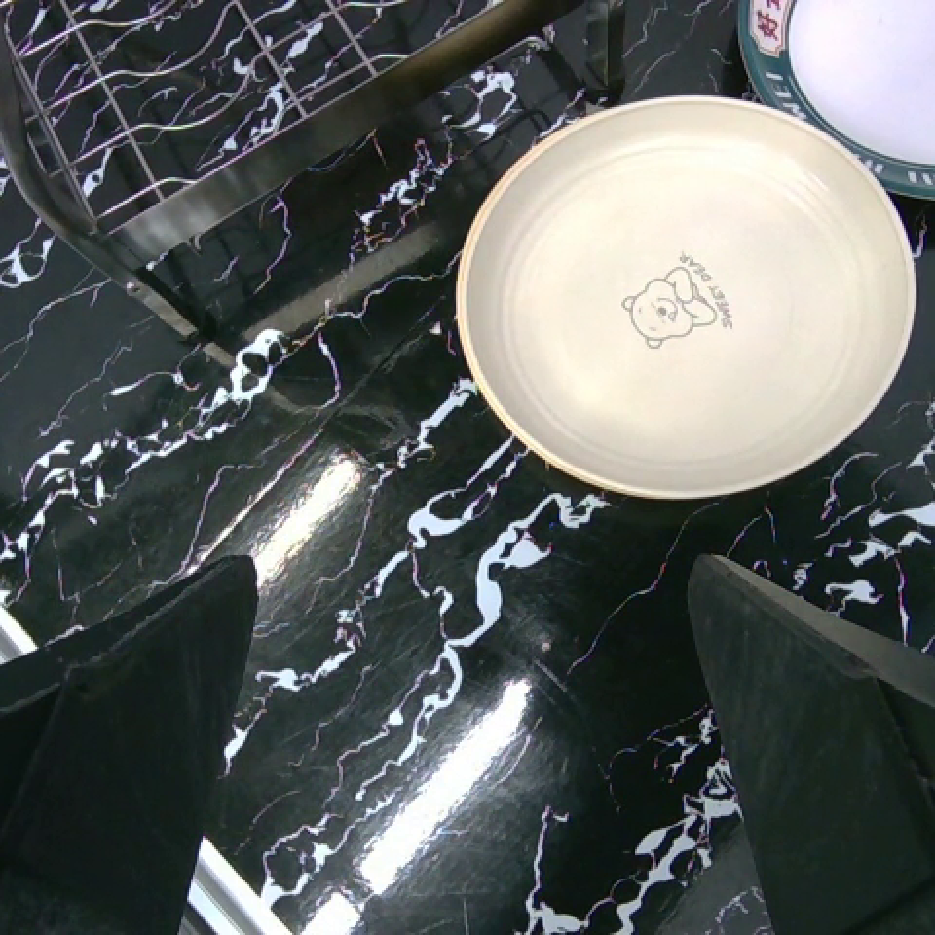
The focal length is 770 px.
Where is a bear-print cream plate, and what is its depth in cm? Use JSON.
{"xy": [686, 273], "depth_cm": 36.7}
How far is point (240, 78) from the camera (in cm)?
44.2
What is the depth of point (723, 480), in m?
0.330
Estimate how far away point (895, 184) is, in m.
0.358
